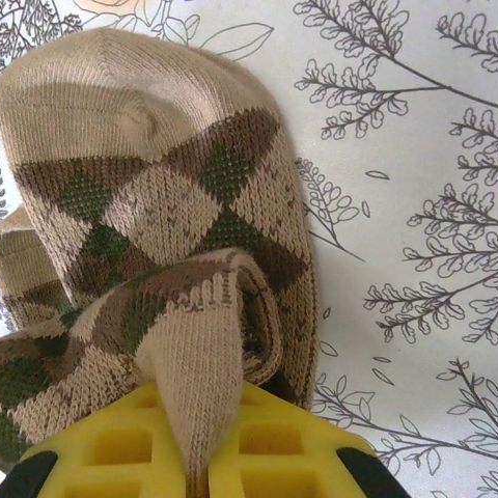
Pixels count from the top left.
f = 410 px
fingers -> the brown-tan argyle sock located at <149, 150>: lateral, vertical, depth (millimeters)? Answer in a sentence.
Move the gripper 12 mm to the left, 50 mm up and 38 mm forward.
